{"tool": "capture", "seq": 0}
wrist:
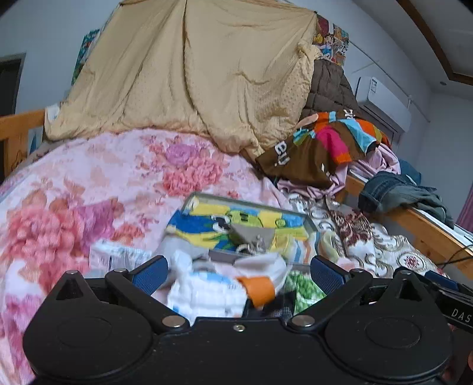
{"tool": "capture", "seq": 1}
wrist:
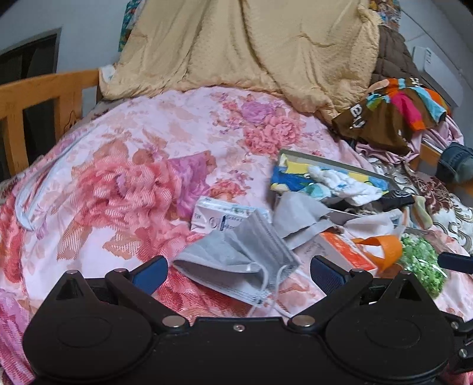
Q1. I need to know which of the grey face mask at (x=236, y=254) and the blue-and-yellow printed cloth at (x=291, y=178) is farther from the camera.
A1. The blue-and-yellow printed cloth.

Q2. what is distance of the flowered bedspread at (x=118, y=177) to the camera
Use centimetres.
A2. Roughly 19.9 centimeters.

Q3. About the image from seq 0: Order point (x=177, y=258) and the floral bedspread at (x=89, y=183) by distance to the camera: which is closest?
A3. point (x=177, y=258)

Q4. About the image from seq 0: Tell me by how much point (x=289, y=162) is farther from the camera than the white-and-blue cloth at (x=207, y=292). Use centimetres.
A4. I'd say 56.4 centimeters.

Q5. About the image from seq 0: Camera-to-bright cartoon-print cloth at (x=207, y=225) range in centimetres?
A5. Roughly 53.1 centimeters.

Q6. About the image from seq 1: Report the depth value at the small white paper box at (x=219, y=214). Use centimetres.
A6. About 26.9 centimeters from the camera.

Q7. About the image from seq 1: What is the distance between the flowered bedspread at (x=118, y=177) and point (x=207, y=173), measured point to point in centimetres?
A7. My estimate is 19.7 centimeters.

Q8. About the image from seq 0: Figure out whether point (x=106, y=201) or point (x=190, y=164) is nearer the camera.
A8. Point (x=106, y=201) is closer.

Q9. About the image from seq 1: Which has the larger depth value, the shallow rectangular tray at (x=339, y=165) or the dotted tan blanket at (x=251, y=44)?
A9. Looks like the dotted tan blanket.

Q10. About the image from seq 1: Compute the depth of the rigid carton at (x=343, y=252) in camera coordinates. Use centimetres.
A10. The camera is 23.3 centimeters from the rigid carton at (x=343, y=252).

